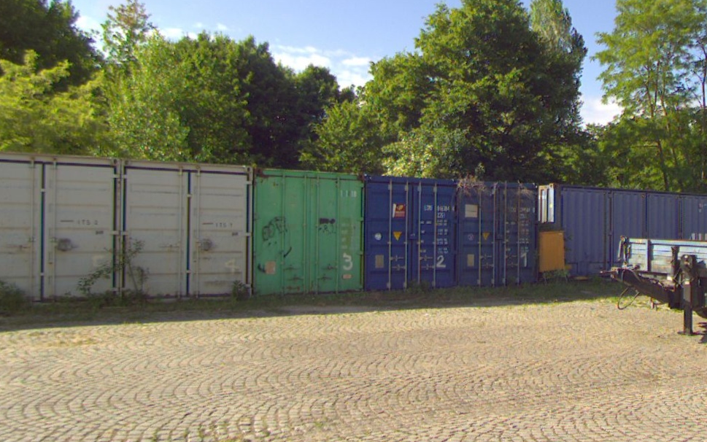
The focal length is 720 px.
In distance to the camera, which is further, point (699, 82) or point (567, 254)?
point (699, 82)

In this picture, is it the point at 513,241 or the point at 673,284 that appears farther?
the point at 513,241

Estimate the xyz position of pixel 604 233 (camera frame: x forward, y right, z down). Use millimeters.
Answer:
(19668, 7100, 329)

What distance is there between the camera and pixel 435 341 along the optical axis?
910 cm

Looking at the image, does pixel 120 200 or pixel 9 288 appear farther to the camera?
pixel 120 200

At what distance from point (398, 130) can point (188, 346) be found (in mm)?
32264

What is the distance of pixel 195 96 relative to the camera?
3567cm

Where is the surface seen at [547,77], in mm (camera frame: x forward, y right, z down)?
(36163, 10008, -7083)

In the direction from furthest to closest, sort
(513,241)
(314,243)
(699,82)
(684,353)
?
(699,82)
(513,241)
(314,243)
(684,353)

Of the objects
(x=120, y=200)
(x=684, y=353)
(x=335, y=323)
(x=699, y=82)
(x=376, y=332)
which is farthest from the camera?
(x=699, y=82)

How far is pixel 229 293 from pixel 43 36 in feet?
71.8

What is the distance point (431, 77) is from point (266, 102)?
27674mm

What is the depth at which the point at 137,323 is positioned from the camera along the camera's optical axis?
414 inches

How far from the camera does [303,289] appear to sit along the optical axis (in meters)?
14.8

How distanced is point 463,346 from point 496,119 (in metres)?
26.3

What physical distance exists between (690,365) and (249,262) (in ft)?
29.1

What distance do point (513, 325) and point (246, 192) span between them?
20.8ft

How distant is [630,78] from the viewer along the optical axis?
39.0m

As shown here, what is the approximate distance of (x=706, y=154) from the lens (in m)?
39.0

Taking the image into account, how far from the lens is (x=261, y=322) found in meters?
10.7

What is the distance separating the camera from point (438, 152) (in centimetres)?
3370

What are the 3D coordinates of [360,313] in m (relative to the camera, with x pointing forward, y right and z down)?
(11.57, 0.13, 1.43)

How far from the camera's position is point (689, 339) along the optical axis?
9562 millimetres
